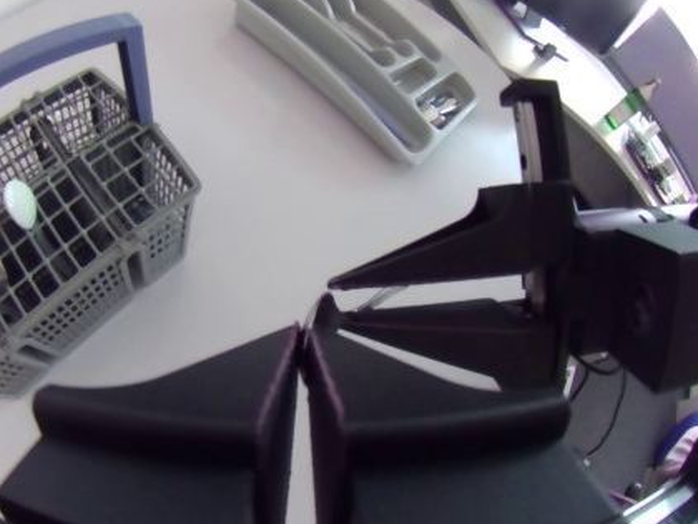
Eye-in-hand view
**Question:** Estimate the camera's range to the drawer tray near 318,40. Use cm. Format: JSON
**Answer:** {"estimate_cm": 47.8}

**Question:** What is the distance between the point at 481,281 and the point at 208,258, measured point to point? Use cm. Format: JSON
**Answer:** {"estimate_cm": 32.8}

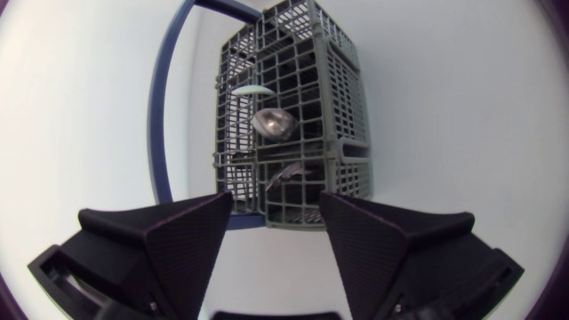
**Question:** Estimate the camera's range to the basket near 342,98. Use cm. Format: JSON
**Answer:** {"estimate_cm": 17.2}

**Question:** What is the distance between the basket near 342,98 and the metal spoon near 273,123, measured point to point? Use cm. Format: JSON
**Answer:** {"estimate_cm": 7.1}

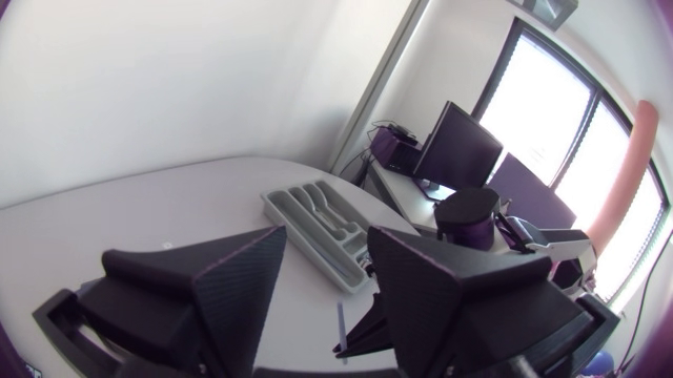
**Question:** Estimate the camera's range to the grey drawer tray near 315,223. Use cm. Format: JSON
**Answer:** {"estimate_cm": 63.4}

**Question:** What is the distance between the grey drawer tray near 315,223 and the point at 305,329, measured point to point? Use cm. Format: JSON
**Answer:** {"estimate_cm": 29.3}

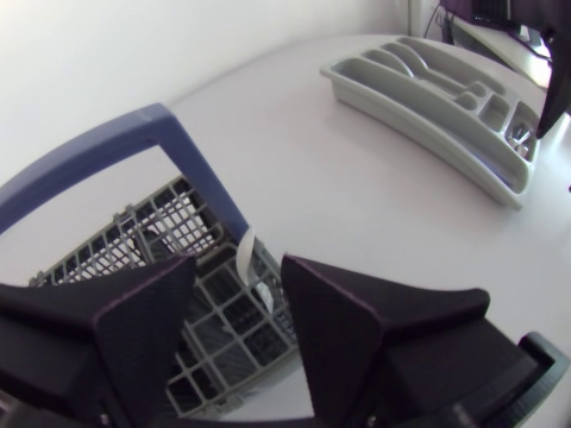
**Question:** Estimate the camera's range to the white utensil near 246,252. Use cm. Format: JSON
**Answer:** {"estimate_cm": 12.4}

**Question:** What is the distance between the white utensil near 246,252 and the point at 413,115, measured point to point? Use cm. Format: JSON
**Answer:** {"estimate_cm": 29.0}

